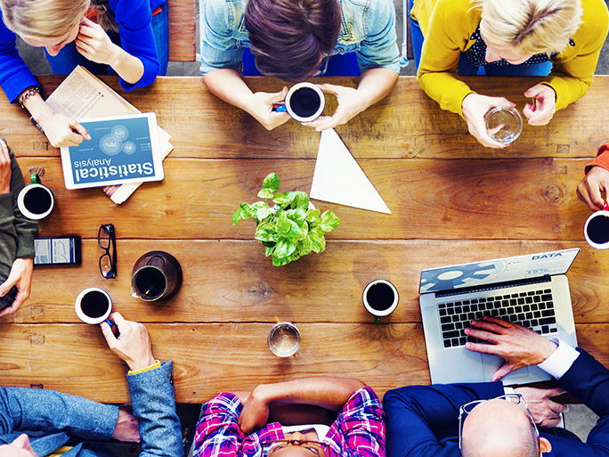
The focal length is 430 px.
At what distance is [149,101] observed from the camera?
1498 millimetres

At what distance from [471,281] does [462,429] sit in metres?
0.48

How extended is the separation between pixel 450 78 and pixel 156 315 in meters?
1.29

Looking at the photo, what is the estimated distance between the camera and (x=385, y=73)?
148 cm

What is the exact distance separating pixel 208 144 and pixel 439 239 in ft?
2.88

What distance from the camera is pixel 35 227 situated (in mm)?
1468

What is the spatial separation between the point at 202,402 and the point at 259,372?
0.22m

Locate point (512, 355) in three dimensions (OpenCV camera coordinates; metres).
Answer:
(0.69, 0.42, 1.41)

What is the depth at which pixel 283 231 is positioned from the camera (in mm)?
1196

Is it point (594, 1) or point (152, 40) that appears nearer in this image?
point (594, 1)

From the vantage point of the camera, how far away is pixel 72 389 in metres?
1.46

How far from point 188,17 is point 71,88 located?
0.52 metres

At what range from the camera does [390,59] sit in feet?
4.88

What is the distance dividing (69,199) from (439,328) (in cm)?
136

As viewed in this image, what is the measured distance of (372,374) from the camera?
4.82 feet

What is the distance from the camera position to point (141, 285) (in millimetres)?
1429

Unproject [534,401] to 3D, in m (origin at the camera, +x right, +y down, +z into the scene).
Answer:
(0.79, 0.59, 1.47)

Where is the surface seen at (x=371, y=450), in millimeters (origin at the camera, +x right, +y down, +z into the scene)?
(219, 723, 1389)

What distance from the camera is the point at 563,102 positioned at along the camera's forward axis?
1.41 m

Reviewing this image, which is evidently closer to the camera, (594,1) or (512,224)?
(594,1)
